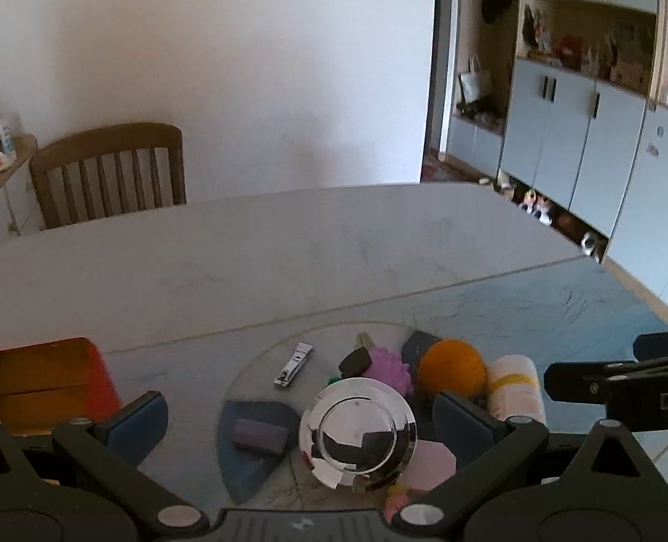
At what distance from the camera does the spot at column 253, row 140 appear? [centimeters] Format: JSON Answer: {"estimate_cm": 122.4}
From the pink block at column 429, row 468, how far is the nail clipper at column 293, row 365? [centimeters] Format: JSON Answer: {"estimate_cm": 14.2}
what is distance between the purple block at column 259, row 436 and the wooden chair at column 109, row 174
[centimeters] Format: JSON Answer: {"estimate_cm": 105.4}
Does the shiny chrome round cap at column 356, row 433 appear deeper in the image than the nail clipper at column 293, row 365? Format: JSON Answer: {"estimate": false}
the depth at the open red box at column 13, row 374? [centimeters] Format: JSON Answer: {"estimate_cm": 26.1}
From this vantage point, how far off is the wooden chair at column 109, row 174? [centimeters] Format: JSON Answer: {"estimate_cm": 104.6}
how far the open red box at column 13, row 374 from the shiny chrome round cap at column 356, row 433
[centimeters] Format: JSON Answer: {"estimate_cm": 28.4}
